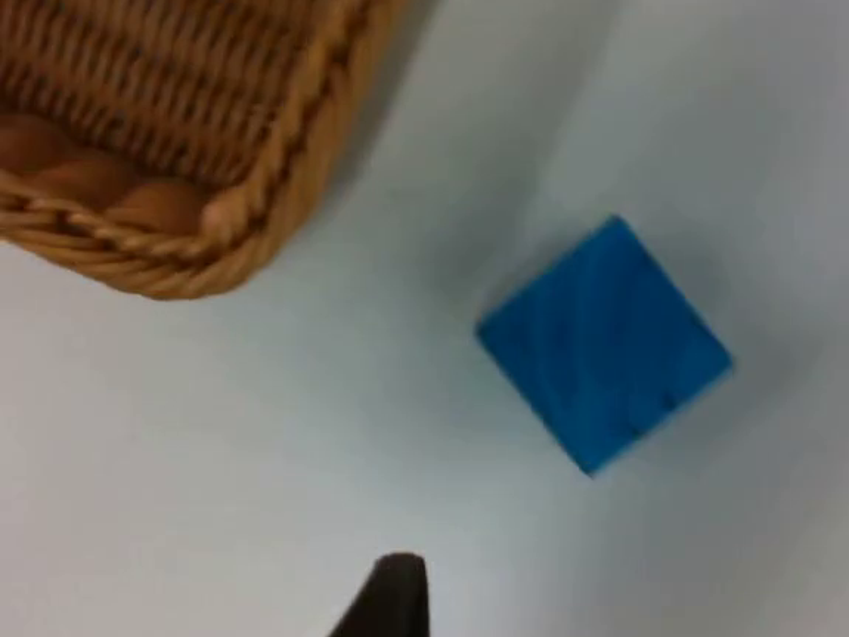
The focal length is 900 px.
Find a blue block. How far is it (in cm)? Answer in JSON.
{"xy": [604, 345], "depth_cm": 23.4}
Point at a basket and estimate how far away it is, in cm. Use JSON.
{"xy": [179, 169], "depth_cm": 27.2}
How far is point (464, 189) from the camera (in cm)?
28.3
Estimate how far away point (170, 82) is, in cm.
27.1
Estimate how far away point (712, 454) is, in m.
0.281
